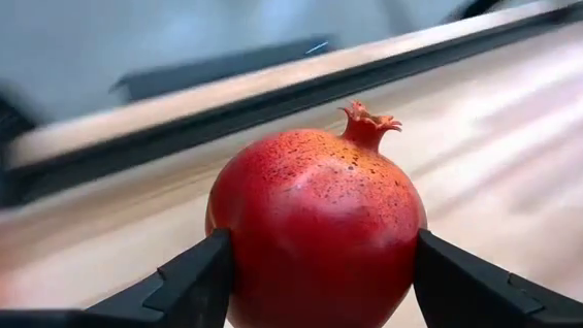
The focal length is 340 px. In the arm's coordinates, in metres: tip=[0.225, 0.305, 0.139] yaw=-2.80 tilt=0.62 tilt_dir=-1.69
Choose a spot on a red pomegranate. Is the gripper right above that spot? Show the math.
Red pomegranate: at (316, 242)
Where the gripper would land: (328, 246)
Offset right in the image ≈ -0.009 m
Offset up in the image ≈ 0.000 m
Image right, in the arm's axes = (cos(yaw), sin(yaw)) = (cos(-2.80), sin(-2.80)) = (-0.942, -0.335)
Image up, in the arm's axes = (-sin(yaw), cos(yaw)) = (0.335, -0.942)
Move = offset right * image right + offset up * image up = -0.009 * (-0.942, -0.335) + 0.000 * (0.335, -0.942) = (0.008, 0.003) m
Target = tip + move = (0.225, 0.305) + (0.008, 0.003) = (0.233, 0.308) m
Distance to move = sqrt(0.008^2 + 0.003^2) = 0.009 m
Lined up (within 0.02 m)? 0.009 < 0.02, so yes
